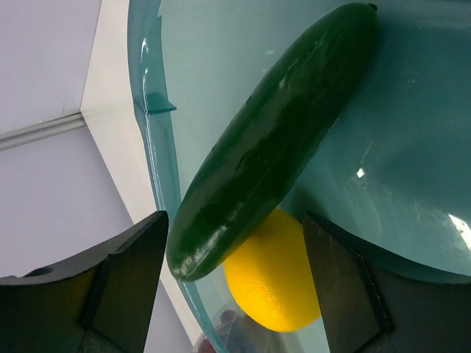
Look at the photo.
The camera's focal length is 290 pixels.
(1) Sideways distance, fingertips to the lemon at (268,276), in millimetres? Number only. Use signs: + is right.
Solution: +20
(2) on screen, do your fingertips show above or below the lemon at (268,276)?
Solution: above
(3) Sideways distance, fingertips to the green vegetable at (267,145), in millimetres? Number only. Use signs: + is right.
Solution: +15
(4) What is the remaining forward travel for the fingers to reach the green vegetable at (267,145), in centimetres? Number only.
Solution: 1.2
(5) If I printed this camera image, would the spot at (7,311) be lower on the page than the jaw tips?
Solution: yes
